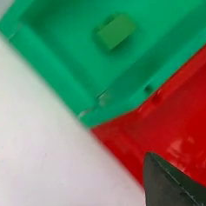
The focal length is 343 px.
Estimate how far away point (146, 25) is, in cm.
33.3
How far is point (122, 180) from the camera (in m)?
0.36
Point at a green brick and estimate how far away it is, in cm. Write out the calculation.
Pixel: (116, 29)
Opposite edges: (101, 42), (130, 18)
Size in pixels = √((130 - 101)² + (42 - 18)²) = 38 px
True size ≈ 3.3 cm
Distance from the camera = focal length · true size / size in pixels = 343 · 3.3 / 38 = 29.8 cm
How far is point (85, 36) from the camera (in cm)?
32.7
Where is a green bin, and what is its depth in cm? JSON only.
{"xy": [56, 23], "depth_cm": 32.2}
